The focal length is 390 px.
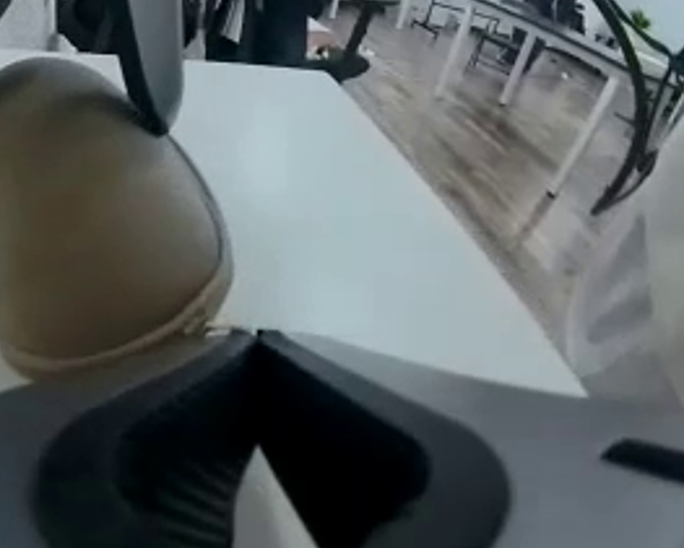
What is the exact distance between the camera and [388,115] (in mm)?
2324

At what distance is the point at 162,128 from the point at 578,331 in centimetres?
35.4

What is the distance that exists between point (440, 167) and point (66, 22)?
1.878 m

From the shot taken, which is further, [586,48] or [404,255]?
[586,48]

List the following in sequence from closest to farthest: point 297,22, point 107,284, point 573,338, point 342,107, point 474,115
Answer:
point 107,284
point 342,107
point 573,338
point 297,22
point 474,115

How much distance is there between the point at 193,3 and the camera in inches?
41.62

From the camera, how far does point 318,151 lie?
0.788 feet

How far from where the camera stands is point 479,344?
18.0 cm

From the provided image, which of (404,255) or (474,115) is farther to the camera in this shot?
(474,115)

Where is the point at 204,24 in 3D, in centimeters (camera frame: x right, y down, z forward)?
(-46.1, -86.3, 112.0)

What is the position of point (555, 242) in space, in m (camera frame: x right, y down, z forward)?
(1.063, -0.110, 1.955)

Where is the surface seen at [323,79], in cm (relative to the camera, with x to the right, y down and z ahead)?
(-1.1, -17.4, 32.6)

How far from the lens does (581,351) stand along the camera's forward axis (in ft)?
1.046

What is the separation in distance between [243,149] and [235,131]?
0.83 inches

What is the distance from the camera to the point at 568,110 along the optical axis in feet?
11.873

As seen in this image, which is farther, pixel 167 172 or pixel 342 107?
pixel 342 107

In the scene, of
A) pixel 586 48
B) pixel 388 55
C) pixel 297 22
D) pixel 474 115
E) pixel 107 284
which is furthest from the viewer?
pixel 388 55

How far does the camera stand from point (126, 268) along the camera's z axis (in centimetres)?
9.6

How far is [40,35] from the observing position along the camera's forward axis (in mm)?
952

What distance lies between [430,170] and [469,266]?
193.8 centimetres

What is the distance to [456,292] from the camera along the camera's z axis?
0.196 meters

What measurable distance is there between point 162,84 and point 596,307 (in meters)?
0.359

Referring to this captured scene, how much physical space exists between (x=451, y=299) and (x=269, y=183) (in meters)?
0.109
